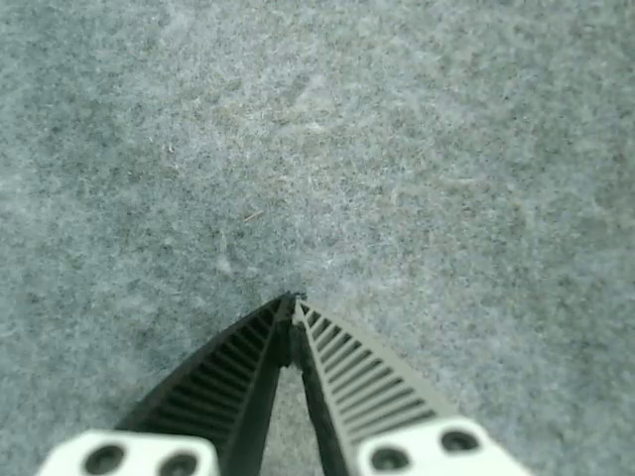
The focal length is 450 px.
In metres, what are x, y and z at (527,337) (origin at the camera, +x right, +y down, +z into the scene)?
(0.062, 0.030, 0.134)

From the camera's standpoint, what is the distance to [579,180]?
0.139m

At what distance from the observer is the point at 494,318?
5.29 inches

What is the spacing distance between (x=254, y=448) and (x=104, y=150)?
102 millimetres

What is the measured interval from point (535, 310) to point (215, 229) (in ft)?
0.327

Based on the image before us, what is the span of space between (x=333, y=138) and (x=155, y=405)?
0.092 metres

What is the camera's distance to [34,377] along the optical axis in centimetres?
13.4

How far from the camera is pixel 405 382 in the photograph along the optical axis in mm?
85

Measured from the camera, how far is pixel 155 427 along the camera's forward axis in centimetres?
7.7

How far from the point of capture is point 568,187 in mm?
139

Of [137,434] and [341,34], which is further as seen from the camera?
[341,34]

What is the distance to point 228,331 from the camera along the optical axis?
0.356 feet

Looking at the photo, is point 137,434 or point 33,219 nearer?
point 137,434

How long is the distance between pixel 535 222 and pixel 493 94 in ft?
0.139

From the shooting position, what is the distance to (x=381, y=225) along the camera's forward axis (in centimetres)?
13.8

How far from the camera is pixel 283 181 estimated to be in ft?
0.458

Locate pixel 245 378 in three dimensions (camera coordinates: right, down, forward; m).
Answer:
(-0.015, 0.030, 0.094)

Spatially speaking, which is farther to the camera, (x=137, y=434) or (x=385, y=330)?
(x=385, y=330)

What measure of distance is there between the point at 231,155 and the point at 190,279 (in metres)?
0.041

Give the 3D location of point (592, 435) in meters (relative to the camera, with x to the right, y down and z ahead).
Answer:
(0.080, 0.058, 0.130)

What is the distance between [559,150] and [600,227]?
0.027 metres
